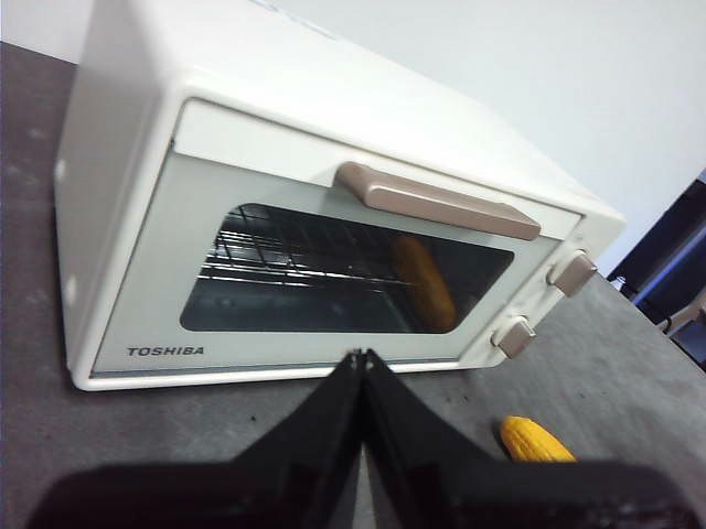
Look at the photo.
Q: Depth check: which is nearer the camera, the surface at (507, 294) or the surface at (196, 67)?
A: the surface at (196, 67)
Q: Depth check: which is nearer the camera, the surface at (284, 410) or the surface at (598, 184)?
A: the surface at (284, 410)
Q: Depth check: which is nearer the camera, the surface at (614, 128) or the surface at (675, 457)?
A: the surface at (675, 457)
